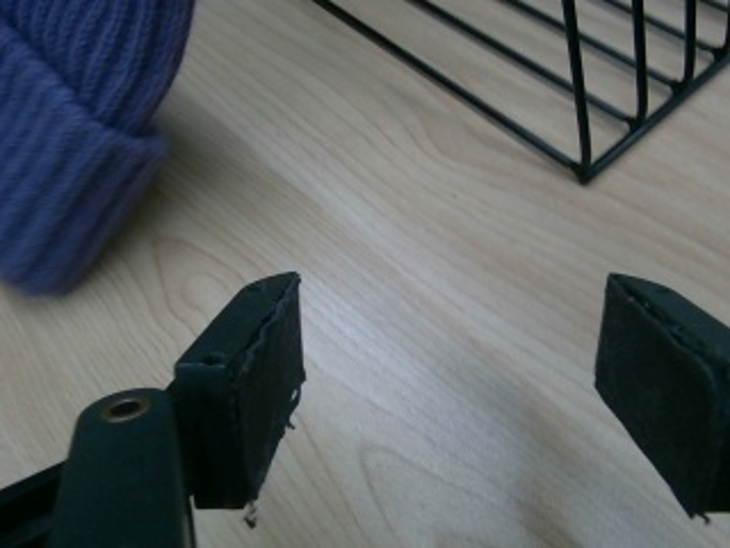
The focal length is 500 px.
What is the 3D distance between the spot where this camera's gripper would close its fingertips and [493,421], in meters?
0.040

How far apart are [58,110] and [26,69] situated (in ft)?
0.053

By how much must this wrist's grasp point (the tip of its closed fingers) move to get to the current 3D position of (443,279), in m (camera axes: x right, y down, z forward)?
(0.006, -0.005, 0.041)

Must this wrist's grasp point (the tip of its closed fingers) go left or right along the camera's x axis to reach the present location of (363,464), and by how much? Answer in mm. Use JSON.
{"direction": "left", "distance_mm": 19}

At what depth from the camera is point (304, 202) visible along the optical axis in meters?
0.174

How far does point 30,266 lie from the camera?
156mm

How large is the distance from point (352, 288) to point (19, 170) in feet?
0.330

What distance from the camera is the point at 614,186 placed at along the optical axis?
16.5cm

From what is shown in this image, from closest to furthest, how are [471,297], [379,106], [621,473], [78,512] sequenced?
[78,512] → [621,473] → [471,297] → [379,106]

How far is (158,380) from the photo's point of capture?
5.72 inches

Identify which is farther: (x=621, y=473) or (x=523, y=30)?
(x=523, y=30)

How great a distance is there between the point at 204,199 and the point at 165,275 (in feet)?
0.103

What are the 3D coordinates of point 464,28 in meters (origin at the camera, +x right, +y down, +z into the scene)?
(0.044, -0.109, 0.216)

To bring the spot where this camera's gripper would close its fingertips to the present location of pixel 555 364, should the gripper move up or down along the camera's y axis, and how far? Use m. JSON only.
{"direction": "down", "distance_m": 0.019}

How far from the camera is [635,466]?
11.9 cm

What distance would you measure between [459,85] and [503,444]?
0.462 ft

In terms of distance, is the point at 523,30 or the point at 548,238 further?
the point at 523,30

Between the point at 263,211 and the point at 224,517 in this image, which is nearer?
the point at 224,517

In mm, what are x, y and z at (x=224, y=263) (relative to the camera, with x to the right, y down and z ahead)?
(-45, -3, 164)

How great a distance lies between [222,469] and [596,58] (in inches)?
8.25

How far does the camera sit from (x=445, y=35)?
0.216 m

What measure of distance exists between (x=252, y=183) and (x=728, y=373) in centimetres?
15.5

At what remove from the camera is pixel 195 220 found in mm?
174

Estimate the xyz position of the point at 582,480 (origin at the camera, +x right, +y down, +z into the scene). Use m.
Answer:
(0.054, 0.052, 0.119)

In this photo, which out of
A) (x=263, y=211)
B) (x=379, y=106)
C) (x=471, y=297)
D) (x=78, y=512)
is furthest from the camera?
(x=379, y=106)

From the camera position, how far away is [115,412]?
0.216 ft

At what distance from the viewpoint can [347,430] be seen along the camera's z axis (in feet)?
0.433
